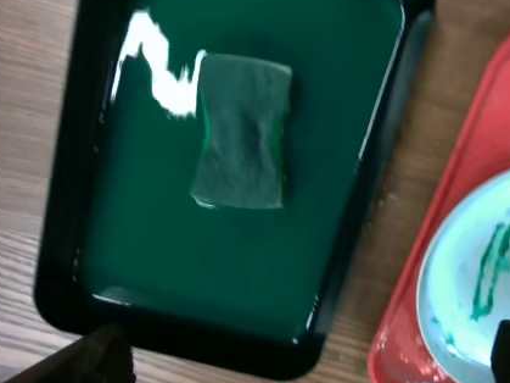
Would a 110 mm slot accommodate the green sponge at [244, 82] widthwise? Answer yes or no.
Yes.
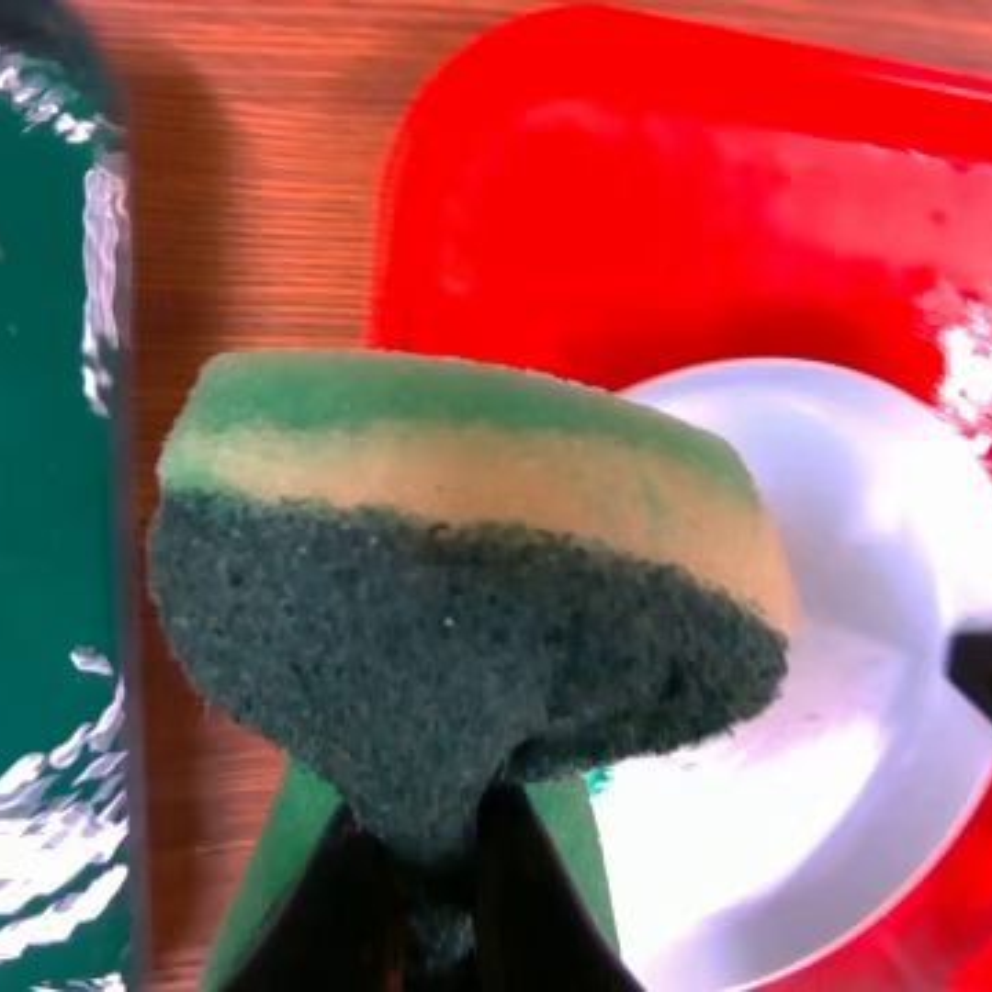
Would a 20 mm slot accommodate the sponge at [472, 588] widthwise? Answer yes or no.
No.
